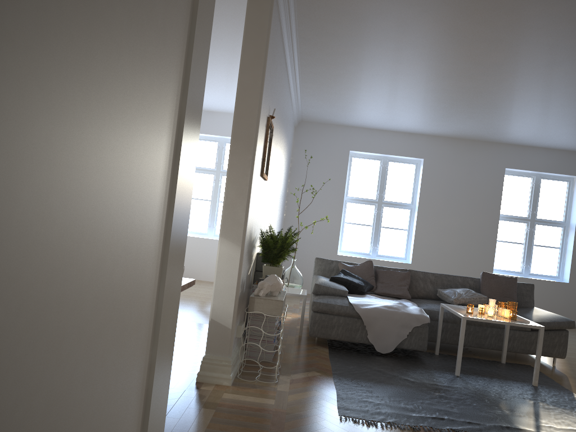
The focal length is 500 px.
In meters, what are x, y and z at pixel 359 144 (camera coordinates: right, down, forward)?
(1.16, -1.29, 8.12)

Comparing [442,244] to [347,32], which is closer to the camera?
[347,32]

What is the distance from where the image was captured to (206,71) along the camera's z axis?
1.18 metres

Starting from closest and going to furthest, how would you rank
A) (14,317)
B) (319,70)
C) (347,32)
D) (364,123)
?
1. (14,317)
2. (347,32)
3. (319,70)
4. (364,123)

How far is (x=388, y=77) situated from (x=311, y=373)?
3.27 metres

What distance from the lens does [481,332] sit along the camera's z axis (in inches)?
196

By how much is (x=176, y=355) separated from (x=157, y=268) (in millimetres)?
2999

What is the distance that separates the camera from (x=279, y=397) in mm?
3162

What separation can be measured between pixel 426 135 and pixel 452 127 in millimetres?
781

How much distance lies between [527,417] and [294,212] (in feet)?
17.3

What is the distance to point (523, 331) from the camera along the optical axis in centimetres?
496

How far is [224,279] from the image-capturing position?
3308mm

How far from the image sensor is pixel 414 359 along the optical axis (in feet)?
14.9

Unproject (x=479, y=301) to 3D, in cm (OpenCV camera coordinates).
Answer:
(204, 82, 531)

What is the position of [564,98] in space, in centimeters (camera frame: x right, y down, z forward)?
(296, -135, 535)

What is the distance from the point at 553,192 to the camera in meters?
8.23

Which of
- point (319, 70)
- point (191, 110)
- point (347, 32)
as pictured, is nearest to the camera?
point (191, 110)

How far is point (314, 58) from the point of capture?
5.02 meters

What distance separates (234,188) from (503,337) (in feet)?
10.8

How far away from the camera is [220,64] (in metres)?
5.63

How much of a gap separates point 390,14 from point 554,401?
3193mm

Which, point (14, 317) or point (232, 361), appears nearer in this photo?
point (14, 317)

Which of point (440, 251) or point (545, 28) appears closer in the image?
point (545, 28)
